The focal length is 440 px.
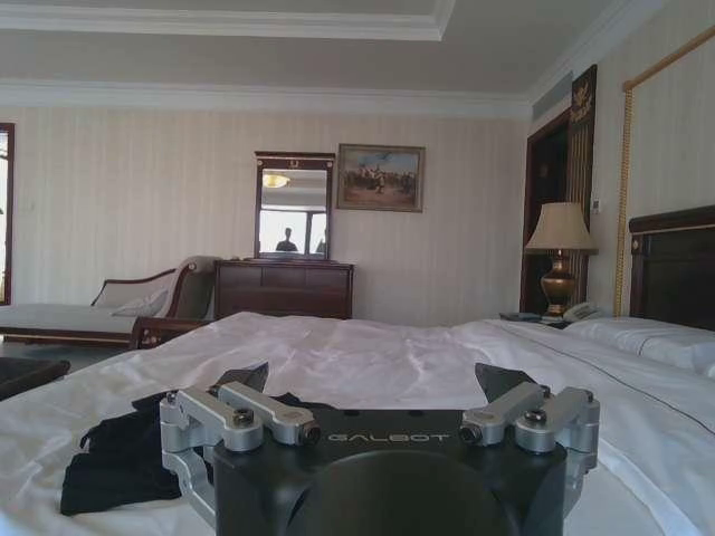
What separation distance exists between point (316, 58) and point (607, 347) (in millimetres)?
2964

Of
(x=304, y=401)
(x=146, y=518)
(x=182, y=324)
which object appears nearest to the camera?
(x=146, y=518)

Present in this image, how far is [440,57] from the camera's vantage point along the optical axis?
3272 millimetres

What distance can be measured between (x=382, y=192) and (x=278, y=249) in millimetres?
1073

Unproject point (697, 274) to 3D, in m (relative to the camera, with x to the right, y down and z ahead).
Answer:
(1.481, 0.009, 1.854)

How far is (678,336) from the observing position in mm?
1557

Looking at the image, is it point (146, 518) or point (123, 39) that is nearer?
point (146, 518)

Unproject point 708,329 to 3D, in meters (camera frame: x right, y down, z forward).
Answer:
(1.479, 0.240, 1.794)

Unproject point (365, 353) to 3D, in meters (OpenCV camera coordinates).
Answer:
(0.044, 0.254, 1.364)

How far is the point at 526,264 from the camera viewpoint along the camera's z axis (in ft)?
12.637

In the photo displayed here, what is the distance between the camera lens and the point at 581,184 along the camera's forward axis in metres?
2.913

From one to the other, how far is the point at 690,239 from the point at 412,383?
160.7 cm

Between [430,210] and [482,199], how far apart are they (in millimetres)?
477

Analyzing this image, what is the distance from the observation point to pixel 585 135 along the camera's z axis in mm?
2866

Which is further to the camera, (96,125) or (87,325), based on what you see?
(96,125)

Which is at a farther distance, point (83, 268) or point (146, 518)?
point (83, 268)

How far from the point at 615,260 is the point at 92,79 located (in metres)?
4.375

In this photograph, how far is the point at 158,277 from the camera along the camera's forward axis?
12.825ft

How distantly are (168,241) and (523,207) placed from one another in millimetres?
3255

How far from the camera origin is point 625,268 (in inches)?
94.72

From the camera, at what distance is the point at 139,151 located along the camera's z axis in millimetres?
3991

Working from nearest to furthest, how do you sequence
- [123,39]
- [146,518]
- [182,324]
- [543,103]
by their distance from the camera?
1. [146,518]
2. [182,324]
3. [123,39]
4. [543,103]

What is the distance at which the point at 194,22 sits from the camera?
299.1 centimetres
